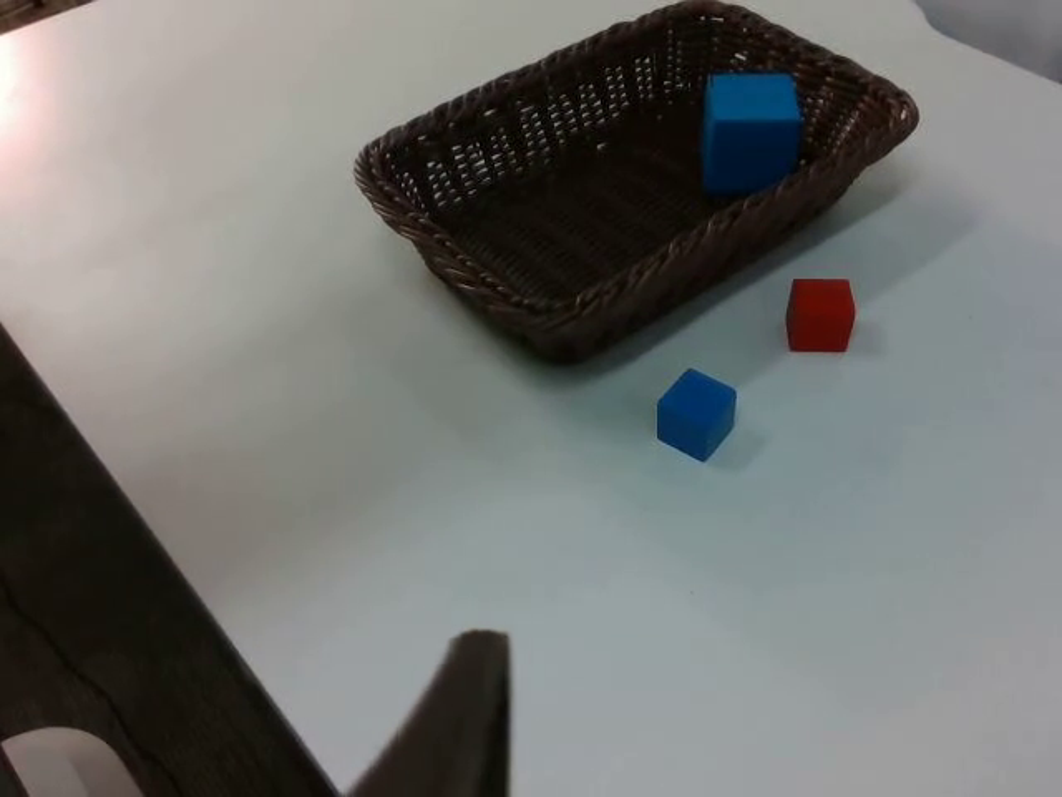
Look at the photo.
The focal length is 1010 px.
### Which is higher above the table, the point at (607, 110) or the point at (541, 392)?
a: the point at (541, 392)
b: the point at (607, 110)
b

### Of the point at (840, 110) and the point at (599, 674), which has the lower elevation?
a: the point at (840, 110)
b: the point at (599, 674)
b

